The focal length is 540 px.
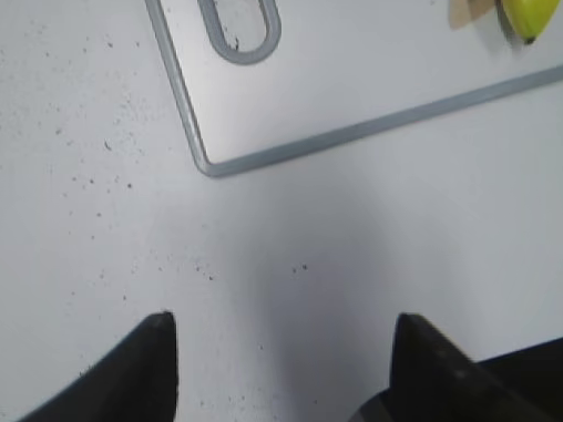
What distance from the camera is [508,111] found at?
30.2 cm

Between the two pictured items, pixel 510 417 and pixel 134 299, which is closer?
pixel 510 417

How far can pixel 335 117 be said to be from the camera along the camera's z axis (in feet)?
0.967

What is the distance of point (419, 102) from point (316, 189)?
0.073 metres

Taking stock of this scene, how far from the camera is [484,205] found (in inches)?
12.14

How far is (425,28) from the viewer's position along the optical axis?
29.0 centimetres

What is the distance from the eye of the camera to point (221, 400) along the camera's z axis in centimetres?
31.9

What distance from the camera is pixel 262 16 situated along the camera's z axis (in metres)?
0.289

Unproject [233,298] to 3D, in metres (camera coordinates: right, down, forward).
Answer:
(-0.028, 0.050, 0.312)

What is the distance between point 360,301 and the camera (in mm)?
314

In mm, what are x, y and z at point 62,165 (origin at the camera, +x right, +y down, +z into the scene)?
(-121, -25, 300)

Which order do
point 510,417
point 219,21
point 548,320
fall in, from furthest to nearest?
point 548,320, point 219,21, point 510,417

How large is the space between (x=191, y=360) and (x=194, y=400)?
0.95 inches

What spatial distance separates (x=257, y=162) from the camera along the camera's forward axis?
29.7 cm

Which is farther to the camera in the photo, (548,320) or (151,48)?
(548,320)

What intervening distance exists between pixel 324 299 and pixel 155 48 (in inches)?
6.61

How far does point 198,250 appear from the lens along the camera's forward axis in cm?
30.8

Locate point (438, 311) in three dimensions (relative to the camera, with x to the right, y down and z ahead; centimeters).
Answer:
(9.0, 5.8, 31.5)

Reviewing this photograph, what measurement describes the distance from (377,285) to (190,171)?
0.409ft

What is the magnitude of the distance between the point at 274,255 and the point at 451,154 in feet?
0.374

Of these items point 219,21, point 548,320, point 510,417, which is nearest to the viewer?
point 510,417

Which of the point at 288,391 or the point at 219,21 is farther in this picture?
the point at 288,391

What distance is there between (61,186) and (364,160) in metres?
0.169
